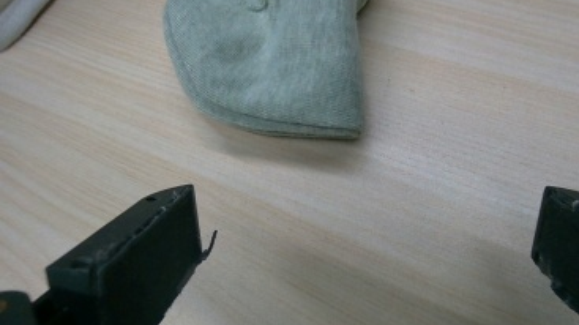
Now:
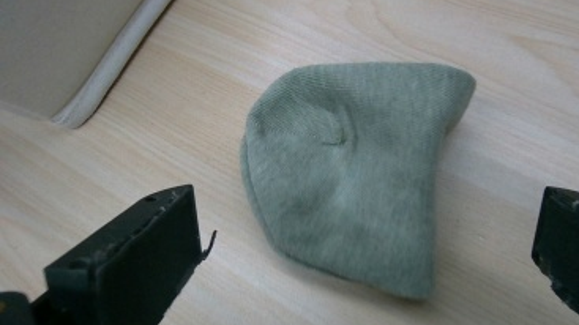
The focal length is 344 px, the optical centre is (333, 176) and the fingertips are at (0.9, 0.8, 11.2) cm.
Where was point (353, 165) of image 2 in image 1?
[277, 21]
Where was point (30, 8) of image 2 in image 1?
out of view
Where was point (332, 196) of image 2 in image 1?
[258, 52]
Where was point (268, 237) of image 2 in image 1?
[189, 85]
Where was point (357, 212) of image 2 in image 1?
[280, 54]
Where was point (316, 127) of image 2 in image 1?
out of view
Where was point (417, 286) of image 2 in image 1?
[343, 113]
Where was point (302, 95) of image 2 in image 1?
out of view
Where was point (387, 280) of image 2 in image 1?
[312, 109]
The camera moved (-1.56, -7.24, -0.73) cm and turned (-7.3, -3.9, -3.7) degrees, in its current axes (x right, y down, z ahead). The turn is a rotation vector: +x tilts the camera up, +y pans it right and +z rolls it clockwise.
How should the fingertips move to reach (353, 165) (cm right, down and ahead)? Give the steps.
Same point in image 1: (277, 21)
Lens distortion: small
Corrected for the turn = (277, 21) rotated by (7.3, 3.9, 3.7) degrees = (310, -37)
Parallax in y = -37 − 165 = -202 px
Pixels from centre = -37 − 176 = -213 px
Depth = (focal length × move down − pixels from centre × move ahead) / parallax = (344 × (-7.24) − (-213) × (-0.73)) / (-202) = (-2490.56 − 155.49) / (-202) = -2646.05 / (-202) = 13.1 cm
Right of the camera = (x − centre x) × depth / focal length = (353 − 333) × 13.1 / 344 = 0.8 cm
Down from the camera = (y − centre y) × depth / focal length = (165 − 176) × 13.1 / 344 = -0.4 cm
From the fingertips = (right, down, depth) − fingertips = (0.8, -0.4, 13.1) − (0.9, 0.8, 11.2) = (-0.1, -1.2, 1.9) cm
Is that point where the fingertips would close? no
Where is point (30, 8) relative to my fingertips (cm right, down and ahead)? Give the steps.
Same point in image 1: out of view, so can't triangulate
Depth ≈ 14.6 cm
Right of the camera = (x − centre x) × depth / focal length = (30 − 333) × 14.6 / 344 = -12.9 cm
Down from the camera = (y − centre y) × depth / focal length = (8 − 176) × 14.6 / 344 = -7.1 cm
From the fingertips = (right, down, depth) − fingertips = (-12.9, -7.1, 14.6) − (0.9, 0.8, 11.2) = (-13.8, -7.9, 3.4) cm
Is that point where the fingertips would close? no
